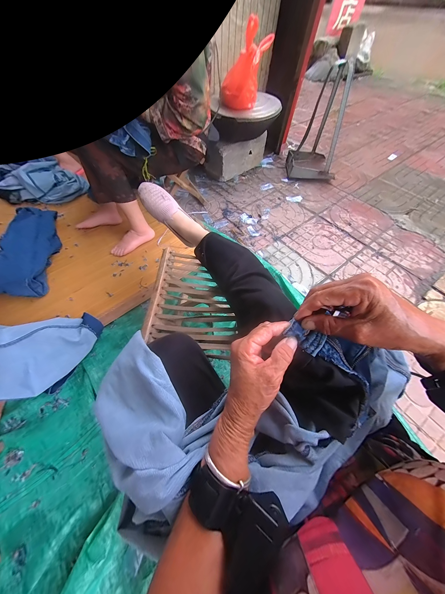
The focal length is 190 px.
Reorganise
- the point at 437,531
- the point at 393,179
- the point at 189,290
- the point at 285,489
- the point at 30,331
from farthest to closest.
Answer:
the point at 393,179, the point at 30,331, the point at 189,290, the point at 285,489, the point at 437,531

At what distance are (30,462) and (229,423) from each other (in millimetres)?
708

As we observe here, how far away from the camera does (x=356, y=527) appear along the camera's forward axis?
0.177m

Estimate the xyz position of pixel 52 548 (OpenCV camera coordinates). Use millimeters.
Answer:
(-382, 563, 433)

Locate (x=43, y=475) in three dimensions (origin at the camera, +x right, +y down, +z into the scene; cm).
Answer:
(-47.6, 47.4, 51.3)

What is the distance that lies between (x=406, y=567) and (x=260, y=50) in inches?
55.05

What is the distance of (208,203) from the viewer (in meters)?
1.116

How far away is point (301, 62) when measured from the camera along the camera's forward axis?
1019 millimetres

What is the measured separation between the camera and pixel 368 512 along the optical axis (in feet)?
0.595

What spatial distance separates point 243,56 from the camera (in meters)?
0.815

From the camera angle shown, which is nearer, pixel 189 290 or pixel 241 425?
pixel 241 425

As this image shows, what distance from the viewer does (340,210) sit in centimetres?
109.5

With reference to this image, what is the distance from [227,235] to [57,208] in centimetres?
99.1

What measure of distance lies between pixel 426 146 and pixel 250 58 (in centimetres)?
162.2

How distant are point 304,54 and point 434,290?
1313 millimetres

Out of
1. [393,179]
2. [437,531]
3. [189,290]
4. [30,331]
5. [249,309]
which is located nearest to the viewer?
[437,531]

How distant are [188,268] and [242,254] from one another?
158 mm

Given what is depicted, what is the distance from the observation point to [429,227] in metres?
1.020

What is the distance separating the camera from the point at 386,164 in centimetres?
135.4

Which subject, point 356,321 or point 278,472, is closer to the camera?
point 356,321

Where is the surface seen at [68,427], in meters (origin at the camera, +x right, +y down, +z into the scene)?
(-0.443, 0.375, 0.557)

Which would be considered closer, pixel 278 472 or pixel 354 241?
pixel 278 472

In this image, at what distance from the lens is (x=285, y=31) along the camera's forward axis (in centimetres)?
102.1
